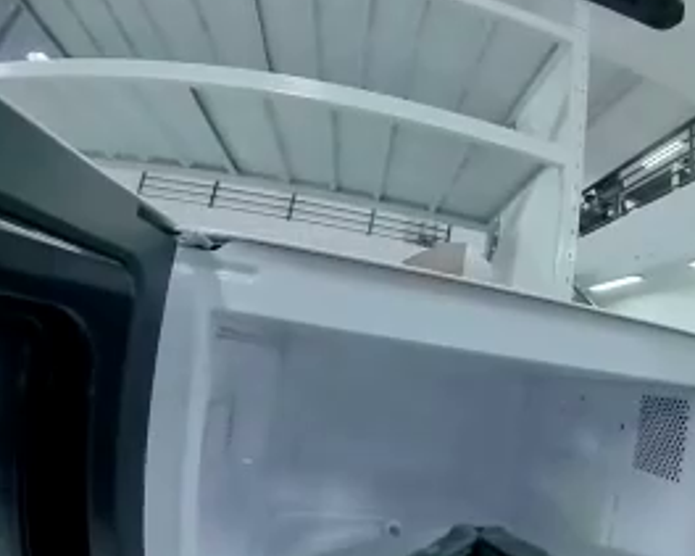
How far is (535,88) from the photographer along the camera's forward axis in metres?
1.224

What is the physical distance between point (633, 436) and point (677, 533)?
3.22 inches

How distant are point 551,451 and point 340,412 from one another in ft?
0.743

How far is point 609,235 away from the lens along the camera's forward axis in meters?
4.320

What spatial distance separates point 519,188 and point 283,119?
707 millimetres

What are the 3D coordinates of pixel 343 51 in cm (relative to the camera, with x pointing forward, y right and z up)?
(136.1, -4.6, 78.7)

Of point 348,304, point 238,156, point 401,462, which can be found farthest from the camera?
point 238,156

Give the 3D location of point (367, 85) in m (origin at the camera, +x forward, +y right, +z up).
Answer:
(1.519, 0.048, 0.741)

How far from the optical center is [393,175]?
1.278m

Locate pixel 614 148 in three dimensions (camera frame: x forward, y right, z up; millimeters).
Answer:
(4130, 3153, 1735)

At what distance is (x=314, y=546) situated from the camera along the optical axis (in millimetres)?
335

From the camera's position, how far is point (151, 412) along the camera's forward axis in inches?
6.32

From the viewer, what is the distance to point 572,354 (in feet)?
0.554

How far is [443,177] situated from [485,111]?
0.482 m

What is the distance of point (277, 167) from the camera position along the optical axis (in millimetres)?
1414

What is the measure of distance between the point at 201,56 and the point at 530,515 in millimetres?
1812

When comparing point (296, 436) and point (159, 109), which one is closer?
point (296, 436)

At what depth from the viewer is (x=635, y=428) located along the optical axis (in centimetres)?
23.0

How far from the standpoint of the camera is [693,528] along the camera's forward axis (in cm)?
15.6

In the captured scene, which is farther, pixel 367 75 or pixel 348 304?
pixel 367 75

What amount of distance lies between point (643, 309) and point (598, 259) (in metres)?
0.974

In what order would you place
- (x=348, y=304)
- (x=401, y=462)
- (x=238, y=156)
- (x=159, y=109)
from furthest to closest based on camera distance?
(x=238, y=156) > (x=159, y=109) > (x=401, y=462) > (x=348, y=304)

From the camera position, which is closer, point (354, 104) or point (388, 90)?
point (354, 104)
